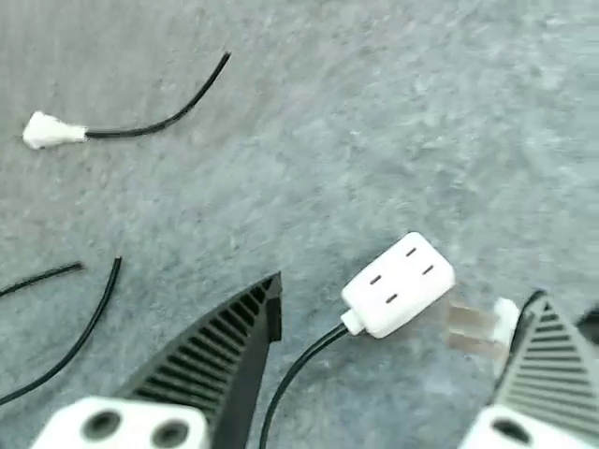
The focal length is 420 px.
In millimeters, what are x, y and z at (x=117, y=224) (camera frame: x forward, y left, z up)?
(262, 112, 0)

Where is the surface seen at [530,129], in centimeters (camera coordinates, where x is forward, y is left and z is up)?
(22.1, -12.0, 4.9)

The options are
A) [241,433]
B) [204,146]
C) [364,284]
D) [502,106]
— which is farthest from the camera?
[204,146]

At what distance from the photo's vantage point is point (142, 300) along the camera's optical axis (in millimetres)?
247

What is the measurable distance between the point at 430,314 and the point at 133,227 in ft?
0.59

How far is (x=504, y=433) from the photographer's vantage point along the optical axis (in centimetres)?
7.4

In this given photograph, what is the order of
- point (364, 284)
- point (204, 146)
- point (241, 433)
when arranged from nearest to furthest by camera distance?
point (241, 433) → point (364, 284) → point (204, 146)

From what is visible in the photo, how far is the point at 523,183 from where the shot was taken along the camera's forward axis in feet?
0.71

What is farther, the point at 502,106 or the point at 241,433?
the point at 502,106

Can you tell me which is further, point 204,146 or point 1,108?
point 1,108

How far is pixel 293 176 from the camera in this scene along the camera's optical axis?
244mm

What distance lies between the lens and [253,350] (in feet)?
0.35

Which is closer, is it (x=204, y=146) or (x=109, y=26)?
(x=204, y=146)

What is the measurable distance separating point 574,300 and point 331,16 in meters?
0.21

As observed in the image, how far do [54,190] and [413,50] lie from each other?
0.795ft

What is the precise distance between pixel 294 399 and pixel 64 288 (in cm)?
15.7

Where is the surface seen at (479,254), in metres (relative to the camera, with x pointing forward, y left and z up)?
(0.212, -0.090, -0.015)

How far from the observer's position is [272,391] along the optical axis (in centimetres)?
21.9

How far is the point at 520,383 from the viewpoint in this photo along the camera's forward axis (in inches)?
3.30

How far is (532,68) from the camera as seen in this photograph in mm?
228

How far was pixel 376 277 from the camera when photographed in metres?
0.20

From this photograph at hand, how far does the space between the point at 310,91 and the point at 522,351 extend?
0.657ft

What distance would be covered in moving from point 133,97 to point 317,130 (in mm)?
131
